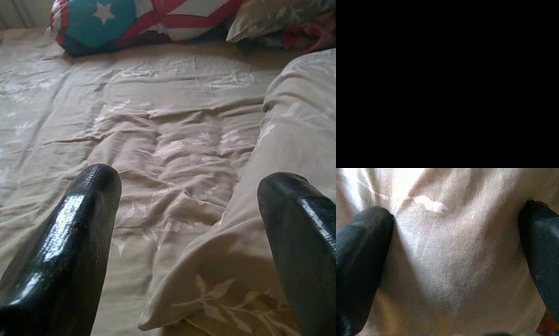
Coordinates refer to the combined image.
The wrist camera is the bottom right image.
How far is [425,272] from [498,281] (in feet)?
0.11

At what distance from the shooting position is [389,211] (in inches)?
3.33

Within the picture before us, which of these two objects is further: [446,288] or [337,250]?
[446,288]

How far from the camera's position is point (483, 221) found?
73 mm

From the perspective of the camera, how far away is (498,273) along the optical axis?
0.275 feet

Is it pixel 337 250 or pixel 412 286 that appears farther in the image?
pixel 412 286

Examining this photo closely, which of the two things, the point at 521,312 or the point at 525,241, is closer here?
the point at 525,241

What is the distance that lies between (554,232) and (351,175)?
0.09m

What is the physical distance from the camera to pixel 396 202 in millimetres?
83

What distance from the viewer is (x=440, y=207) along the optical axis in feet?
0.25

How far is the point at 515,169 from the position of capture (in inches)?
2.69

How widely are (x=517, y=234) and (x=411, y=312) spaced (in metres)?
0.06

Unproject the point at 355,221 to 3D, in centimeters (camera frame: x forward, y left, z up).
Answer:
(7.1, 3.5, 1.2)

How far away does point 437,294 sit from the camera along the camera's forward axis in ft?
0.27

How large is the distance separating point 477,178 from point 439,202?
0.058 ft

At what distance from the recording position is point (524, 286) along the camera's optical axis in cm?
9.6

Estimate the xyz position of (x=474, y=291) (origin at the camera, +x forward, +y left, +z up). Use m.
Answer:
(0.082, -0.012, -0.017)
